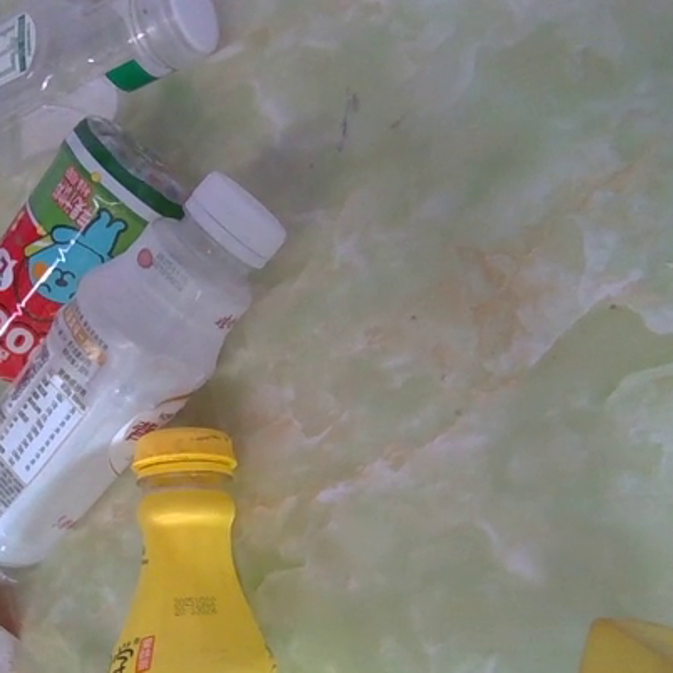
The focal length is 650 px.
Of the yellow cap @ (181, 447) and the white-capped bottle @ (133, 347), the smaller one in real life is the yellow cap.
The yellow cap @ (181, 447) reaches the white-capped bottle @ (133, 347) after moving, by the camera's directions, 1.8 cm left, 3.9 cm up and 0.9 cm back.
